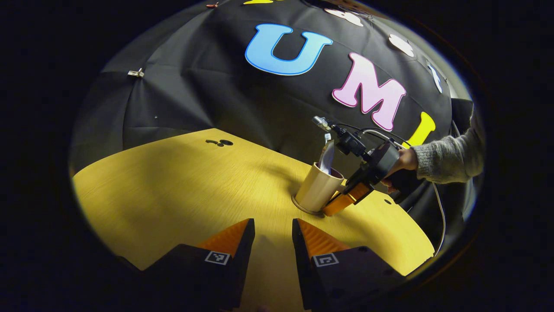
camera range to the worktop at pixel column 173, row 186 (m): 0.197
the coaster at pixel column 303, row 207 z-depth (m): 0.295
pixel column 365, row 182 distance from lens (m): 0.216
